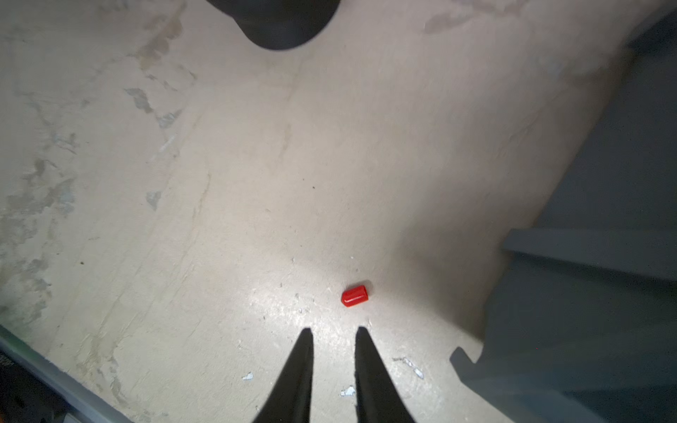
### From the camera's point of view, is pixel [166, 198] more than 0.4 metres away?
No

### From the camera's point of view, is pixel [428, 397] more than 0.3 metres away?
No

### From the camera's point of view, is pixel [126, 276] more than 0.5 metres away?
No

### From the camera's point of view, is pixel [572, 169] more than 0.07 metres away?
Yes

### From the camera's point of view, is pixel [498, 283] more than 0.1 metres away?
Yes

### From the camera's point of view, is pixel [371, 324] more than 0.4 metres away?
No

